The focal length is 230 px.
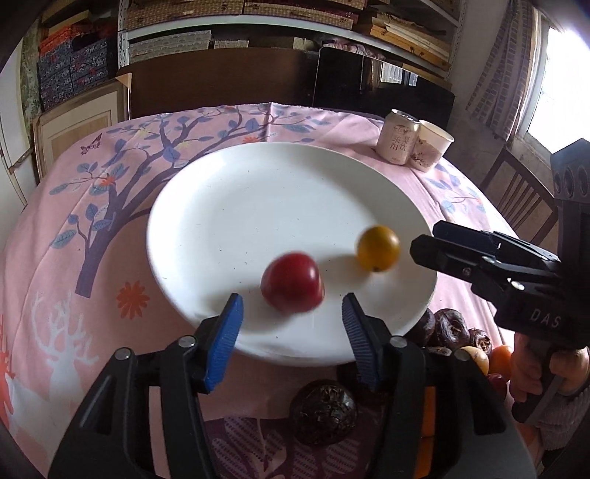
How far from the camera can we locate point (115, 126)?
33.7 cm

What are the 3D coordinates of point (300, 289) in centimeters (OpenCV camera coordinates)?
(0.5, 2.7, 13.2)

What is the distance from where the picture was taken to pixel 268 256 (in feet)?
0.601

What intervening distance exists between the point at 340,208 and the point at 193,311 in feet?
0.589

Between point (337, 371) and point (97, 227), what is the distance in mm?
268

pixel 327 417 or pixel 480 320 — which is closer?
pixel 327 417

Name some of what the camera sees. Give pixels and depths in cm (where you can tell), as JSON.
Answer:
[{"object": "large white plate", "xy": [258, 206], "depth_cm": 22.2}, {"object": "red fruit", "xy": [292, 282], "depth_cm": 13.1}, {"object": "chair", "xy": [516, 192]}, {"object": "orange fruit", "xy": [378, 248], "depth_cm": 16.9}]

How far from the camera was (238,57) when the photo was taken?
0.727 metres

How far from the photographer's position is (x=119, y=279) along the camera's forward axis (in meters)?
0.152

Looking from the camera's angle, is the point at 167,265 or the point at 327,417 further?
the point at 167,265

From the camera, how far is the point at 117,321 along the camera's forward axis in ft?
0.426

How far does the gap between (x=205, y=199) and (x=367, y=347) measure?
19.6cm

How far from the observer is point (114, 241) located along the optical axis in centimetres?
17.4

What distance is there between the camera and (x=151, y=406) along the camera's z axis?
0.322 ft

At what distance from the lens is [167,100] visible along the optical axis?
29.82 inches

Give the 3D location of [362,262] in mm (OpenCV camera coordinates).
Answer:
(59, 17, 183)

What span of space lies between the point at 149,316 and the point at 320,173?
23.9 centimetres

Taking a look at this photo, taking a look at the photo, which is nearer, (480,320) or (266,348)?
(266,348)
